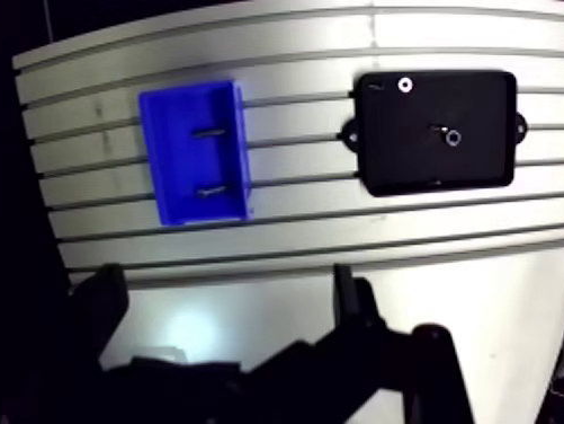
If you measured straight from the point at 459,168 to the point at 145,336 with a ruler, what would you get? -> 0.51m.
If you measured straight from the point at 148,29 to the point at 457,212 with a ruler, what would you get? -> 0.46m.
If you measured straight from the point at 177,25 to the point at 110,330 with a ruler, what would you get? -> 0.41m.
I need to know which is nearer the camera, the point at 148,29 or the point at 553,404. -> The point at 148,29.
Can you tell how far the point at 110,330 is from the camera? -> 0.15m.
